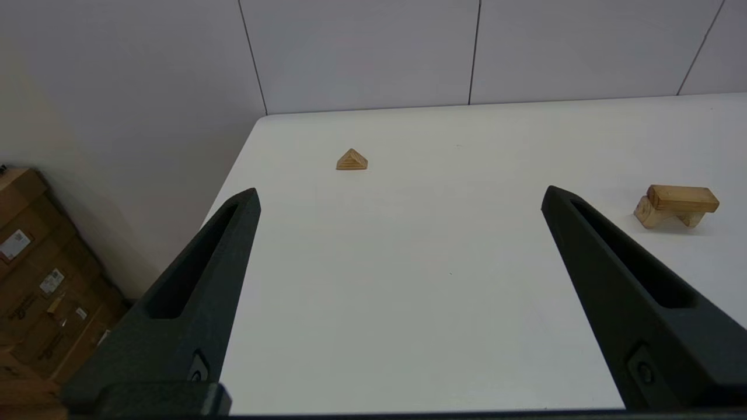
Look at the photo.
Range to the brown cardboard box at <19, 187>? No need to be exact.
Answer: 85 centimetres
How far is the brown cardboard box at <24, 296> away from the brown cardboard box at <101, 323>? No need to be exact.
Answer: 29 centimetres
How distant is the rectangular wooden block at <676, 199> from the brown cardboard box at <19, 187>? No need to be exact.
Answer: 124 centimetres
